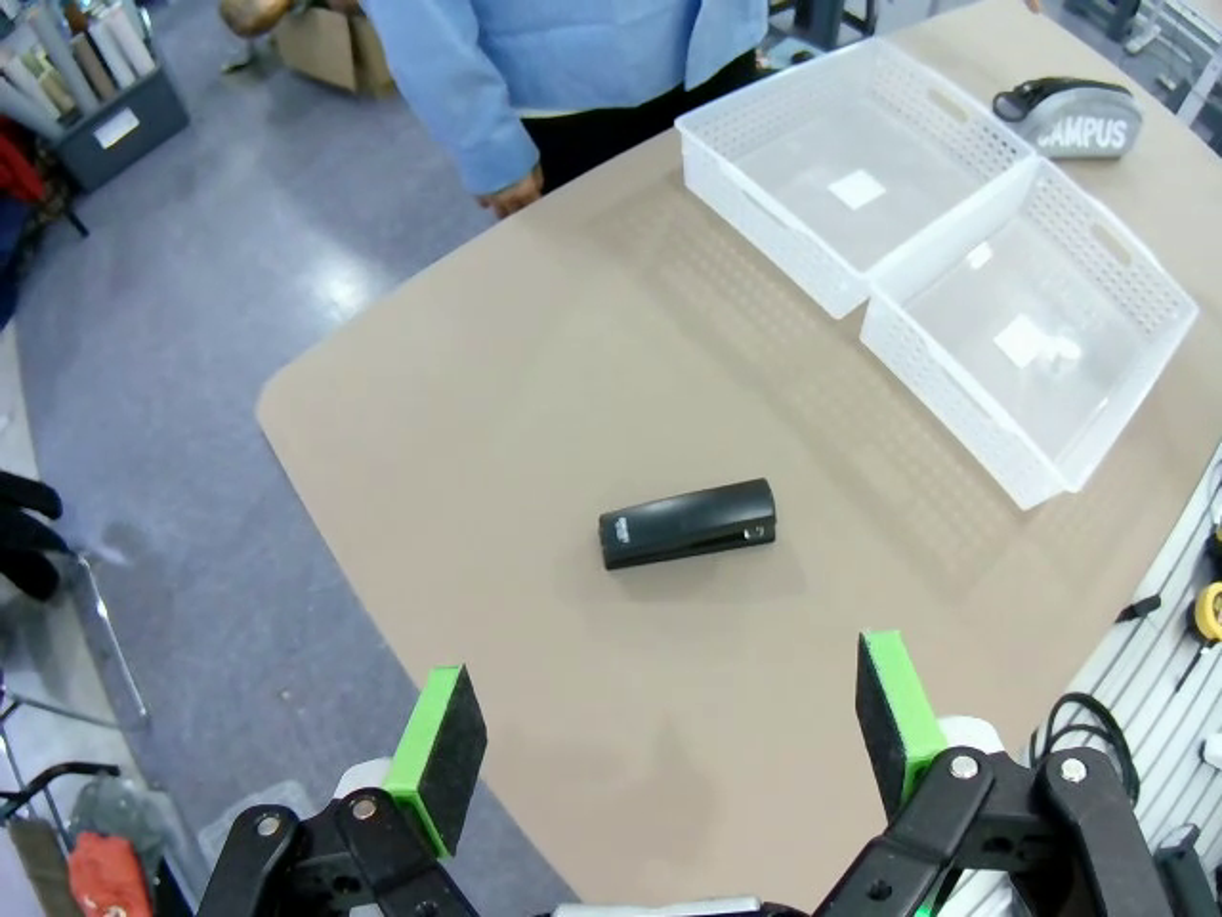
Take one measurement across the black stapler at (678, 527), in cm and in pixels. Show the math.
Physical size ≈ 11.3 cm
Opposite edges: (599, 543), (773, 509)
Apparent size = √((773 - 599)² + (543 - 509)²) = 177 px
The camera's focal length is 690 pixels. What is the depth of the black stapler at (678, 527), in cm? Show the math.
Depth = focal length × physical size / apparent size = 690 × 11.3 / 177 = 44.1 cm
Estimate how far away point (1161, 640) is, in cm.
55.5
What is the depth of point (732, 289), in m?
0.56
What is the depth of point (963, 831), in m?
0.07
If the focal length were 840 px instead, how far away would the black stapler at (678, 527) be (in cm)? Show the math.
Depth = focal length × physical size / apparent size = 840 × 11.3 / 177 = 53.6 cm
